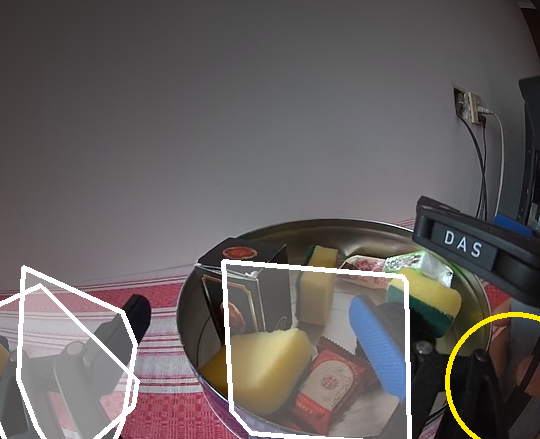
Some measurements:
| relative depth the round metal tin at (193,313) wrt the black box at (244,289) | 31 millimeters |
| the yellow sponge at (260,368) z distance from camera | 121 millimeters |
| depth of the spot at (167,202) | 305 millimeters |
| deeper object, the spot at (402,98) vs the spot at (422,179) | the spot at (422,179) |
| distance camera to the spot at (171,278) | 327 millimeters |
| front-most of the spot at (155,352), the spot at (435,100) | the spot at (155,352) |
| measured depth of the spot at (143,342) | 207 millimeters |
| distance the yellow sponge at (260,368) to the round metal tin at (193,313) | 83 millimeters |
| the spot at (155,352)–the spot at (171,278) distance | 142 millimeters |
